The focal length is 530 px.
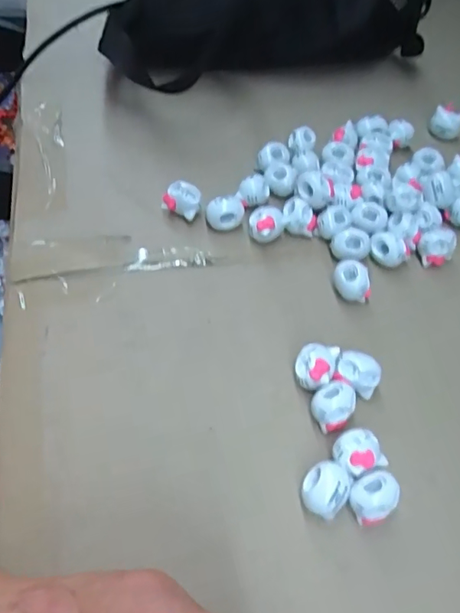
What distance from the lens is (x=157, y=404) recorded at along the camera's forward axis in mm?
297

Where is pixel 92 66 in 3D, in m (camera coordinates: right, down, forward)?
(-0.112, -0.196, 0.433)

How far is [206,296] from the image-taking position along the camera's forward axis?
1.095 ft

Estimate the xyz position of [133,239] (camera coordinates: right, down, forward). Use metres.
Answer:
(-0.064, -0.044, 0.350)

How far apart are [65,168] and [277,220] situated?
16.5cm

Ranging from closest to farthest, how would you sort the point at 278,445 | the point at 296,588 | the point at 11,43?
the point at 296,588
the point at 278,445
the point at 11,43

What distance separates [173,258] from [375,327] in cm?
13.7

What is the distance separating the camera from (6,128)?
0.694 metres

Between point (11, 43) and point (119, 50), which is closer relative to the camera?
point (119, 50)

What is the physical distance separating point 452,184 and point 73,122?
0.966 ft

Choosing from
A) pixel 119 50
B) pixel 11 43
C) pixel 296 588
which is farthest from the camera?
pixel 11 43

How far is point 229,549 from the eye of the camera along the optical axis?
0.260m

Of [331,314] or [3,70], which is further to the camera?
[3,70]

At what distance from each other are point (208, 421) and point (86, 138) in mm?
252

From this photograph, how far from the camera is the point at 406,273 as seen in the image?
1.181 feet

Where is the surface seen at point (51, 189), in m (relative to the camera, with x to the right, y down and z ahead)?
(-0.125, -0.082, 0.370)

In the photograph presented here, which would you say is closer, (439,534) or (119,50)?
(439,534)

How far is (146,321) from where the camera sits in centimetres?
32.1

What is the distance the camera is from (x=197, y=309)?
32.8cm

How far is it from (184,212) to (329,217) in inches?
3.92

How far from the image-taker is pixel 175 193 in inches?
14.16

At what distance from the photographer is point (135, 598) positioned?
17.2cm

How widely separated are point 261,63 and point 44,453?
38.5 centimetres
